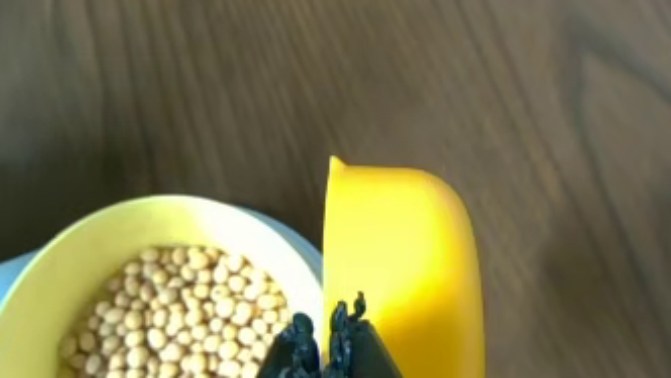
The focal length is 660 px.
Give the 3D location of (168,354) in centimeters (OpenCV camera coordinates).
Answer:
(-6.4, 6.3, 25.1)

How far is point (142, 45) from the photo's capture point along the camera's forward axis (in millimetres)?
343

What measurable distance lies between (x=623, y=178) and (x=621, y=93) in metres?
0.046

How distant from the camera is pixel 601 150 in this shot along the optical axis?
331mm

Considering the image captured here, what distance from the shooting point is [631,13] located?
1.157ft

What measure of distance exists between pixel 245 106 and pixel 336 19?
0.069 metres

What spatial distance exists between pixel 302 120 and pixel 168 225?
0.108 meters

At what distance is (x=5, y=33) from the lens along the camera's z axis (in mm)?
344

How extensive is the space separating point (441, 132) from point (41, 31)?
221 millimetres

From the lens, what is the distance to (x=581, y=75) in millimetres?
342

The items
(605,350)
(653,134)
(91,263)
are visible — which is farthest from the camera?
(653,134)

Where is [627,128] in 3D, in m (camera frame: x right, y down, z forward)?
(0.146, -0.031, 0.334)

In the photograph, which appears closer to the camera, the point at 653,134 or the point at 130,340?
the point at 130,340

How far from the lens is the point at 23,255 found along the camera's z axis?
12.29 inches

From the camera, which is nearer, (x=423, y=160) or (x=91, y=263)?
(x=91, y=263)

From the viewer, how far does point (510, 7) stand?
1.157 ft

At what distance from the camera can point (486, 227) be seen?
1.046 feet

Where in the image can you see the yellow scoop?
[417, 279]
